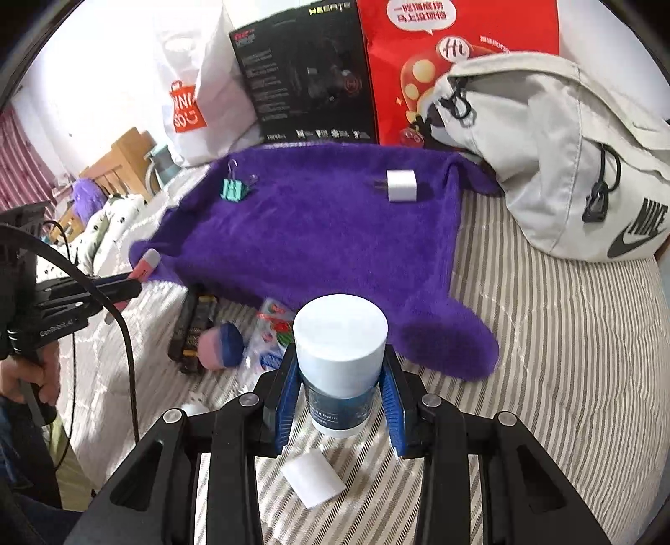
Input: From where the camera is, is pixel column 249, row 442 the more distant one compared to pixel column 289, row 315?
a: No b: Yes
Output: a
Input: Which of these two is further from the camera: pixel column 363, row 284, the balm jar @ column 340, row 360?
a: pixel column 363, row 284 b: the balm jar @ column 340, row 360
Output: a
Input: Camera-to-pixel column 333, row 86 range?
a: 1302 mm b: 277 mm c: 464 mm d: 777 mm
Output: b
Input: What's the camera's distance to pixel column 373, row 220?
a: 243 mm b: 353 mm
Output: a
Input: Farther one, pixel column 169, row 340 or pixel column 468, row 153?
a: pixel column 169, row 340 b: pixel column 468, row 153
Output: b
